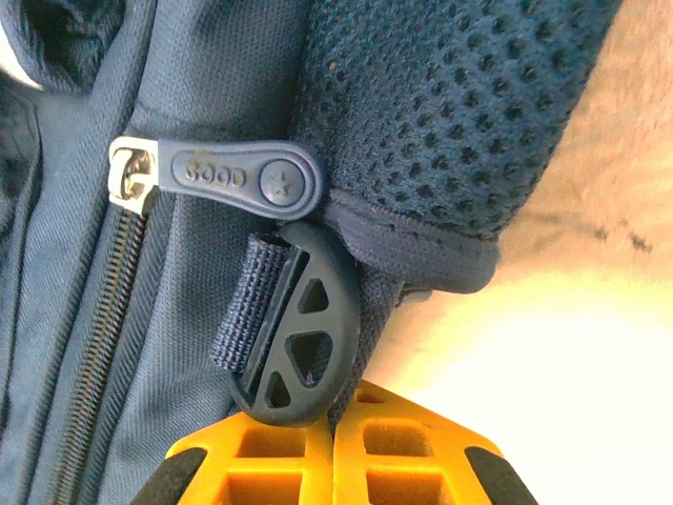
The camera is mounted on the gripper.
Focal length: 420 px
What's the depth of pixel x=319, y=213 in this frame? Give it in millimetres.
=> 73 mm
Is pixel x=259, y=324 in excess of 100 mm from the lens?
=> no
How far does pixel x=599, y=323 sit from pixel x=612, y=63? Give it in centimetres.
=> 7.2 cm
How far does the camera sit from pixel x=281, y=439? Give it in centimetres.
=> 7.3 cm
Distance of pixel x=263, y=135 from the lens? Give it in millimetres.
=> 90 mm
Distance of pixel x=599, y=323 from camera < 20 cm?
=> yes
